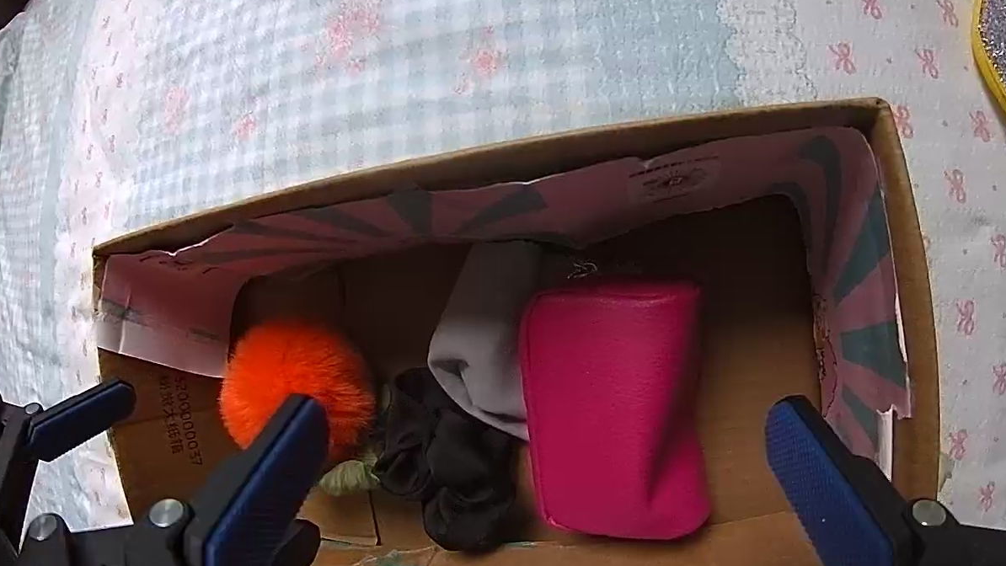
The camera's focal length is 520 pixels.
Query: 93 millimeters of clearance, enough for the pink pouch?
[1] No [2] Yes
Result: [2]
